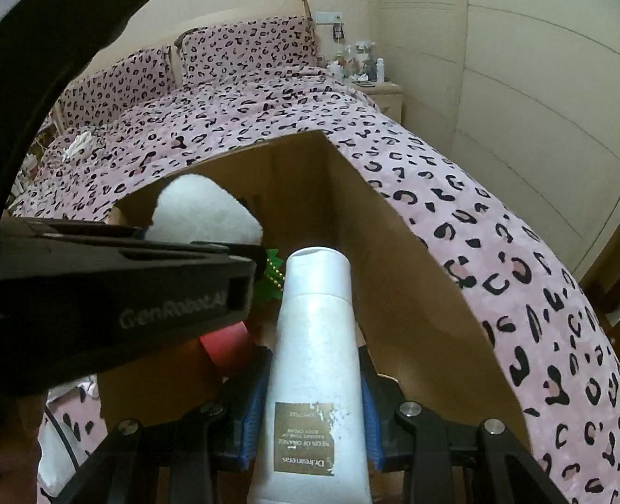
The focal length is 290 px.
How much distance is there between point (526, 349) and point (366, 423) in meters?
0.26

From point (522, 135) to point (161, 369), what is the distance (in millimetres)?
1120

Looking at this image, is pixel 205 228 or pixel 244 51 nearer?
pixel 205 228

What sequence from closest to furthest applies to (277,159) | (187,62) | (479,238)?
(277,159) < (479,238) < (187,62)

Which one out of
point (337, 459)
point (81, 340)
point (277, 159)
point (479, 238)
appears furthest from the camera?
point (479, 238)

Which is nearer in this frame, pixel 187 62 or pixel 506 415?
pixel 506 415

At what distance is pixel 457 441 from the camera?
0.194 feet

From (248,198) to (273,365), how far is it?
0.12 m

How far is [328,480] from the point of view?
65 millimetres

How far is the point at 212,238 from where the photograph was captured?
12.7 cm

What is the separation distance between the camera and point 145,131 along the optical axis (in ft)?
2.65

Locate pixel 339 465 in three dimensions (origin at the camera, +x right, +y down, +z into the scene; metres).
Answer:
(0.009, 0.064, 0.068)

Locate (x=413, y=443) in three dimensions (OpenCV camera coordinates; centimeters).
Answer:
(2.8, 5.1, 6.1)

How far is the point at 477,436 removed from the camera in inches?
2.33

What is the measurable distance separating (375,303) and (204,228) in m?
0.11

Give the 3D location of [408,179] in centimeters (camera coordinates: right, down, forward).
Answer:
(15.7, -11.9, 43.0)

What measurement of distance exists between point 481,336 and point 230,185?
6.23 inches

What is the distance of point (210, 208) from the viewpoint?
0.13 m

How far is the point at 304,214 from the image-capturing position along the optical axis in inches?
8.11

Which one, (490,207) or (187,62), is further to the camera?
(187,62)

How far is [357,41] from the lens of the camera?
4.687ft

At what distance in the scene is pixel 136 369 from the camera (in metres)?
0.11

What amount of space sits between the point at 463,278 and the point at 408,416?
261mm
